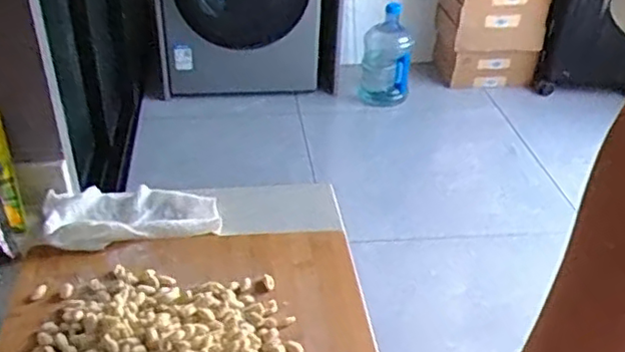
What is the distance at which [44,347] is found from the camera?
55.2 centimetres

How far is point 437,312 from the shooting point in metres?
1.770

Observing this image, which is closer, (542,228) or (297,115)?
(542,228)

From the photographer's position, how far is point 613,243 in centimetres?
36.2

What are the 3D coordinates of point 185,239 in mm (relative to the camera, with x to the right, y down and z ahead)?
(-139, 69, 696)

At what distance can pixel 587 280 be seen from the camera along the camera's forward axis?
362mm

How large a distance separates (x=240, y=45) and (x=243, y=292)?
2165 mm

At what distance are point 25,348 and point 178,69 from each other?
2004 mm

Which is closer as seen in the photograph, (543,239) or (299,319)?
(299,319)

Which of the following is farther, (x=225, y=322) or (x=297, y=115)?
(x=297, y=115)

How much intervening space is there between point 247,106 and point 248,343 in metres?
2.119

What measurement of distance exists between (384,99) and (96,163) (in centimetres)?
122.6

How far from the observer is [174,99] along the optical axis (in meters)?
2.510

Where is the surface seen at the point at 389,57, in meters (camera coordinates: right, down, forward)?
(0.309, -0.478, 2.659)

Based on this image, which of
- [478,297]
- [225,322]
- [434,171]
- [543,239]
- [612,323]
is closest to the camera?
[612,323]

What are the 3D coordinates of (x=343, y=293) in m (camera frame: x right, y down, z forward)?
(0.031, 0.118, 0.647)

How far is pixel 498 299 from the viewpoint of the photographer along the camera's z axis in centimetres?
178.0

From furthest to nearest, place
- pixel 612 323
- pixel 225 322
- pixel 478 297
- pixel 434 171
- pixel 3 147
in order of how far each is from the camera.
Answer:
pixel 434 171 > pixel 478 297 > pixel 3 147 > pixel 225 322 > pixel 612 323

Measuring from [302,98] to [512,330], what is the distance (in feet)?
4.536

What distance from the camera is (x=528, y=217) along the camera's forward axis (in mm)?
2227

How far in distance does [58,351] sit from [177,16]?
195.6 cm

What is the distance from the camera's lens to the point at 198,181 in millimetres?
2418

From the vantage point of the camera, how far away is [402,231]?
2194 mm
